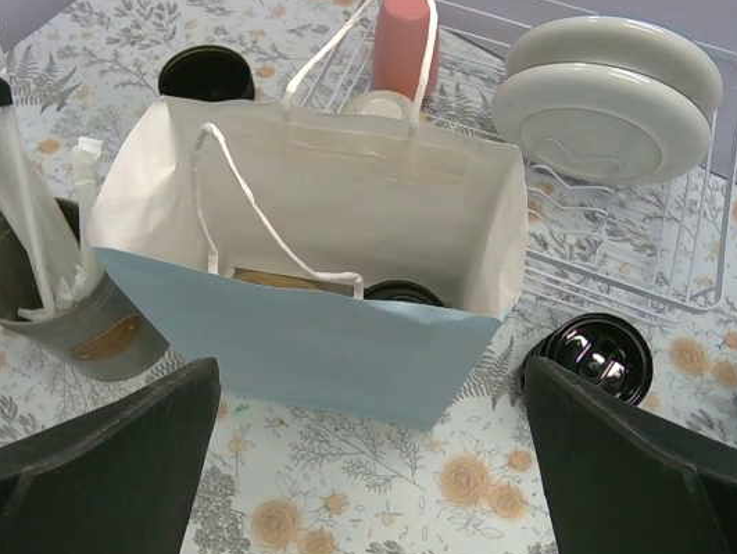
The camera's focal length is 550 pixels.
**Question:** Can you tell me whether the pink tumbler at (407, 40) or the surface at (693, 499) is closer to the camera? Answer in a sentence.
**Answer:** The surface at (693, 499) is nearer.

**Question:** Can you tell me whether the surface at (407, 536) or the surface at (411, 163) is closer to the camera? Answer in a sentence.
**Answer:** The surface at (411, 163) is nearer.

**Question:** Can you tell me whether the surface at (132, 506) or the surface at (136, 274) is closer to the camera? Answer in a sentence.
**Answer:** The surface at (132, 506) is nearer.

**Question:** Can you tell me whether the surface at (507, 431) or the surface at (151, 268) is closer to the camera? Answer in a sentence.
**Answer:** The surface at (151, 268) is nearer.

